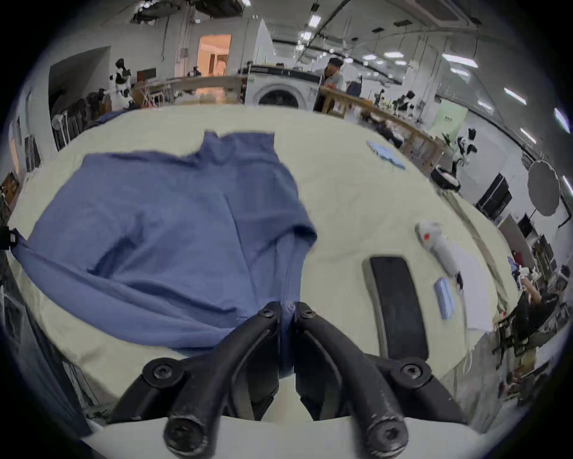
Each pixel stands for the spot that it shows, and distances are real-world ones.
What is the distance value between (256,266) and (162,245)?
0.332 ft

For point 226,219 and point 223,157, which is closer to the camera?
point 226,219

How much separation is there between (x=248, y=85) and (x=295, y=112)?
73.1cm

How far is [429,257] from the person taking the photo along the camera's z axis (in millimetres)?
242

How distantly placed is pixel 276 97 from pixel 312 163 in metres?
1.245

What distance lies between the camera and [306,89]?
1.069 m

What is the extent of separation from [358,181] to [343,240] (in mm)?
191

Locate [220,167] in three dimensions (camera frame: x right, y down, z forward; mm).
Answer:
(-121, -114, 283)

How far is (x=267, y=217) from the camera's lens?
0.703 ft

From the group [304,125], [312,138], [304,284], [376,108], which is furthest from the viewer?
[376,108]

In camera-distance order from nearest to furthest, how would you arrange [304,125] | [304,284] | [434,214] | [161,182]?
[304,284], [161,182], [434,214], [304,125]

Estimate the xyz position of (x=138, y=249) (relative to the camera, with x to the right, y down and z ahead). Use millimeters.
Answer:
(-146, 20, 126)

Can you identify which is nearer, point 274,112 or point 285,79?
point 274,112

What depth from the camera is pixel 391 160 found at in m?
0.538

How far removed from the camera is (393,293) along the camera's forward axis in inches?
6.94

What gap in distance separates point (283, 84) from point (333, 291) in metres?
1.497

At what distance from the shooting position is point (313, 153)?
404 millimetres

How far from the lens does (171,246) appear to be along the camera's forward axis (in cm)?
14.5

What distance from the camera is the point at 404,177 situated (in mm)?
470

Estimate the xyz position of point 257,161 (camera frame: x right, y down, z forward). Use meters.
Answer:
(-0.053, -0.128, 0.299)

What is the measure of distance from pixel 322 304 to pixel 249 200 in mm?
169

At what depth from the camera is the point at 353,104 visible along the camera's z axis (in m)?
1.157

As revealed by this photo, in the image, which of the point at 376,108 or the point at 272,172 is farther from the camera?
the point at 376,108
